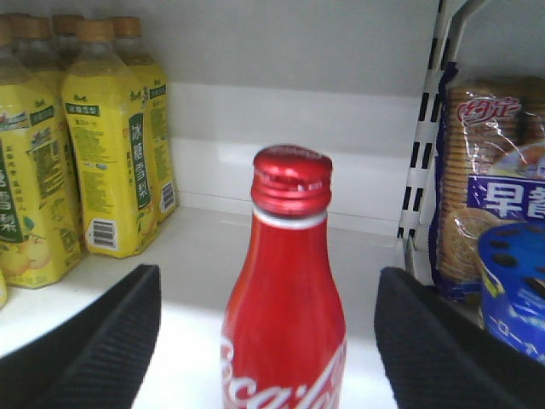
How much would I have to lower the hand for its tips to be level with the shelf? 0.159 metres
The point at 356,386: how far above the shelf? 0.000 metres
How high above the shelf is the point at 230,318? 0.125 metres
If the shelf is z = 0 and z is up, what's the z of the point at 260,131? 0.107 metres
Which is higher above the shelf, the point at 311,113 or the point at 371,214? The point at 311,113
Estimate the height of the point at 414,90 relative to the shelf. 0.161 metres
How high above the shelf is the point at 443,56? 0.195 metres
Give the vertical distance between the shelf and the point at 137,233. 0.025 metres
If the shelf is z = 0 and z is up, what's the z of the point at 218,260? 0.000 metres
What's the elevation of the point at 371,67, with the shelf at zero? 0.181 metres
